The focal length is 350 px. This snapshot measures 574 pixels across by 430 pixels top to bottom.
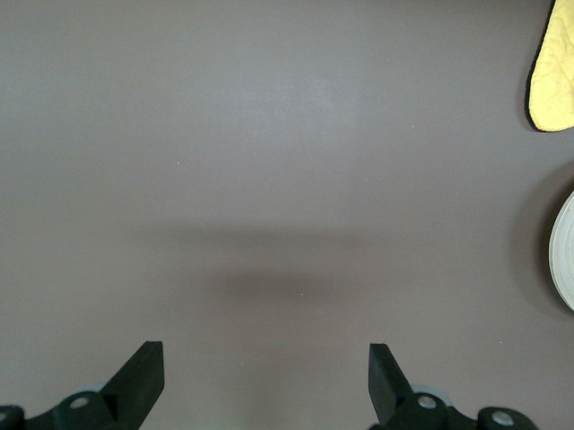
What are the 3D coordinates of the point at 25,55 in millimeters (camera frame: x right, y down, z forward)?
(-390, -242, 509)

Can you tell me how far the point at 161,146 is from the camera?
0.536m

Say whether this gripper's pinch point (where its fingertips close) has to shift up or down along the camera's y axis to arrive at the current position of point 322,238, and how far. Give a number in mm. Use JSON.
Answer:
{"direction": "up", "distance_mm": 30}

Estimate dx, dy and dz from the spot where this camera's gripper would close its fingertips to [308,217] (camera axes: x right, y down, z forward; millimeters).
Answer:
(41, -65, 395)

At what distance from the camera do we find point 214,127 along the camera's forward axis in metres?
0.533

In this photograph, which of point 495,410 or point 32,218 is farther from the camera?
point 32,218

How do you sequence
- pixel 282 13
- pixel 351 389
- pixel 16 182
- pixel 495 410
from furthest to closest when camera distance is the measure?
pixel 351 389, pixel 16 182, pixel 282 13, pixel 495 410

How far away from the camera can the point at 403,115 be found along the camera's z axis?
0.537 meters

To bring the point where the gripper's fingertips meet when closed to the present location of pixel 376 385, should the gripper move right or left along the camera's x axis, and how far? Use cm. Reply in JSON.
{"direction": "right", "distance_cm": 4.5}

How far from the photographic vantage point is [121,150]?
0.536 m

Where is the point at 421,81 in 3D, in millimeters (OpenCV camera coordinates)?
(201, -211, 528)

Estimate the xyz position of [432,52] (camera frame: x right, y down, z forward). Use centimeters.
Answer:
(21.6, -25.2, 52.1)

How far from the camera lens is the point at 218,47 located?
0.513m

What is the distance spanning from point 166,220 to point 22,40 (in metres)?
0.331

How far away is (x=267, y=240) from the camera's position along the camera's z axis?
56.3cm

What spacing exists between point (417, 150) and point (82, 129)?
522 mm

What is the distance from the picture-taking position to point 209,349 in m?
0.595

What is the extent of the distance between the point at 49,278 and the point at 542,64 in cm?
84.5

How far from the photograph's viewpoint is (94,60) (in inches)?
20.18

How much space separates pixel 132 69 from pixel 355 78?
0.336 metres

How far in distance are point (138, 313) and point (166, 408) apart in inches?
7.20

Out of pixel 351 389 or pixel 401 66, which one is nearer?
pixel 401 66

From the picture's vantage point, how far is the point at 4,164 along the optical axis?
0.536 meters

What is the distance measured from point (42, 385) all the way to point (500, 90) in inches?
35.63

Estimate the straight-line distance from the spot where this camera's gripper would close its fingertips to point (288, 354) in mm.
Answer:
469

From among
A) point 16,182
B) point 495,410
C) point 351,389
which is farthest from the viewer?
point 351,389

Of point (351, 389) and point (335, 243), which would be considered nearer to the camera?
point (335, 243)
